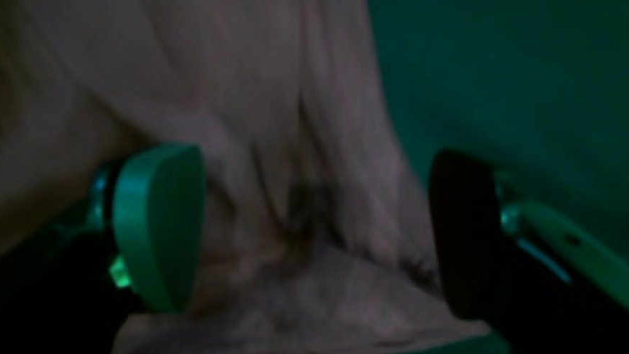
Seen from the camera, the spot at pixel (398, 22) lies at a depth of 16.5 centimeters.
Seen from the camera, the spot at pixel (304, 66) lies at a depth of 16.0 centimeters.
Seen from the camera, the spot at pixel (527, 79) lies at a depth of 18.0 centimeters.
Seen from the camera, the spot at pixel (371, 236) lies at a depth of 17.6 centimeters.
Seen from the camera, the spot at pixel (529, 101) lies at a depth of 18.2 centimeters.
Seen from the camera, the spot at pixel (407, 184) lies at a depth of 17.5 centimeters.
